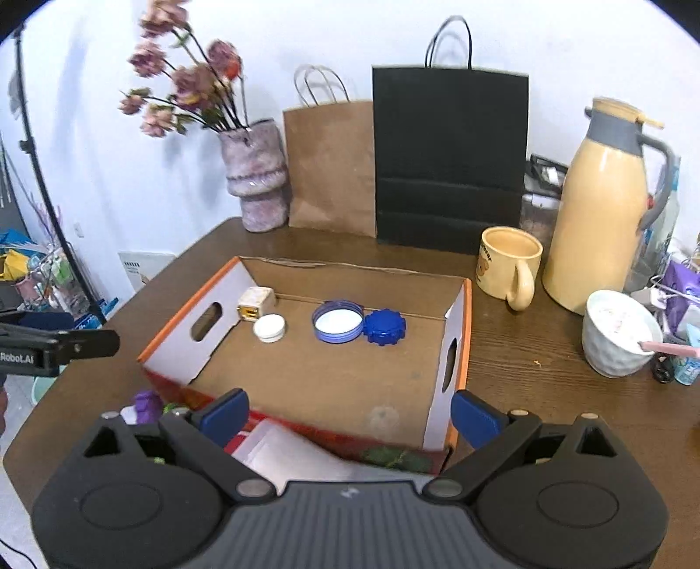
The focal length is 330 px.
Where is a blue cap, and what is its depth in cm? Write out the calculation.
Location: (385, 327)
Edge pixels: (364, 327), (405, 327)
Size in pixels = 405 - 364 = 41 px
True size: about 5.1 cm
Distance from the camera = focal length * true size / size in pixels = 330 * 5.1 / 41 = 41.0 cm
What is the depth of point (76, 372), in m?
0.396
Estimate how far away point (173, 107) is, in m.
0.487
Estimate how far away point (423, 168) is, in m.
0.491
